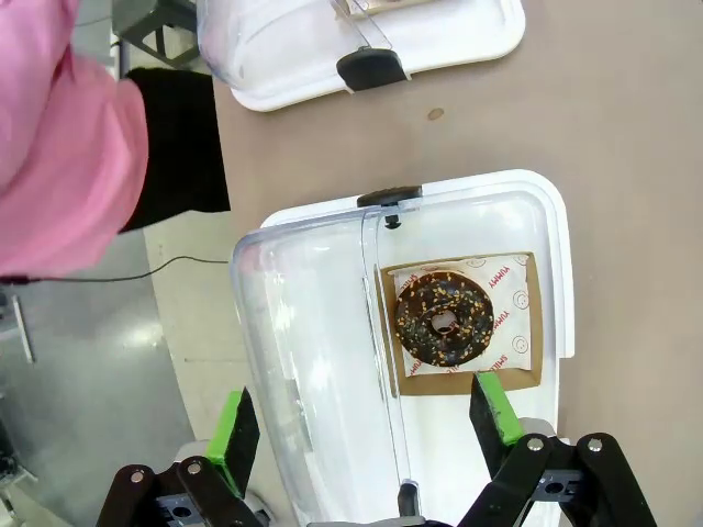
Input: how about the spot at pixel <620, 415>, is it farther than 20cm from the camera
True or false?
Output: True
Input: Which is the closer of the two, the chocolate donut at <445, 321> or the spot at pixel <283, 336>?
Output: chocolate donut at <445, 321>
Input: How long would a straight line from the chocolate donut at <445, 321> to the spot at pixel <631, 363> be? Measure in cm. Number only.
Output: 21.8
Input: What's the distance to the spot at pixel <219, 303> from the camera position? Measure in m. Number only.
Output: 1.540
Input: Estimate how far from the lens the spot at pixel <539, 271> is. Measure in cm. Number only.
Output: 33.8
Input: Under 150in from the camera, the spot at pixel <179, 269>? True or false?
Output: True
